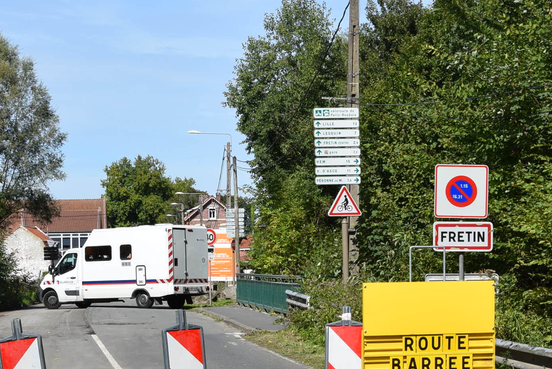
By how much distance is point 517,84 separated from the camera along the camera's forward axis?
16.9m

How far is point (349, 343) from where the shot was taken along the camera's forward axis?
23.3 ft

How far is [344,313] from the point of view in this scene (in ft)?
24.1

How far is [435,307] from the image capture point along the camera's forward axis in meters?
6.05

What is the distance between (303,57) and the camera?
55.6 m

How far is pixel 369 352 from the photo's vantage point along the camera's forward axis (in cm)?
590

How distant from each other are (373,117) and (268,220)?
15.9 meters

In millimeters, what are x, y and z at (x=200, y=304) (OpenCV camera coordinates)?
(-3243, 5175, 39236)

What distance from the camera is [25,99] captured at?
54.1 meters

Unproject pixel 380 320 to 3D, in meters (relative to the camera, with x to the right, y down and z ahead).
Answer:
(0.69, 0.89, 5.95)

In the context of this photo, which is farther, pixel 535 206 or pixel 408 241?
pixel 408 241

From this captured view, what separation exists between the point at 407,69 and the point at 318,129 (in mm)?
13323

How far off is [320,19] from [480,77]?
1644 inches

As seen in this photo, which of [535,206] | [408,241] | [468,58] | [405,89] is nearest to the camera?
[535,206]

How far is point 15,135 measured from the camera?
53710 millimetres

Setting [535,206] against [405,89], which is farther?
[405,89]

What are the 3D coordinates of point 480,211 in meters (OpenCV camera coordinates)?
(2.37, 0.32, 10.61)

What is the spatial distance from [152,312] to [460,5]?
1496 cm

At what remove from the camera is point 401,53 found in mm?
41673

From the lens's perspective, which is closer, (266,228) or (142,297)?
(142,297)

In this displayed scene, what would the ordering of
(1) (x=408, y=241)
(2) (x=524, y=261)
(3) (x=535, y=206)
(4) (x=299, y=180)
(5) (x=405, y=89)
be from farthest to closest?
1. (4) (x=299, y=180)
2. (5) (x=405, y=89)
3. (1) (x=408, y=241)
4. (2) (x=524, y=261)
5. (3) (x=535, y=206)

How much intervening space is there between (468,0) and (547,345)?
23.2 m

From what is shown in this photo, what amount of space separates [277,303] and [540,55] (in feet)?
52.5
